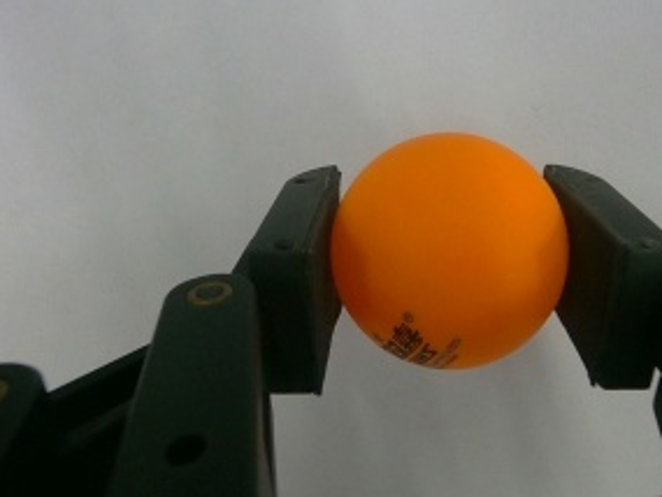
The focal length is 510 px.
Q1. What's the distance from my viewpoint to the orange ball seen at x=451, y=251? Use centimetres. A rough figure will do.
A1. 8

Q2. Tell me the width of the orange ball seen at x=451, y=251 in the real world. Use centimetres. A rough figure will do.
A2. 4

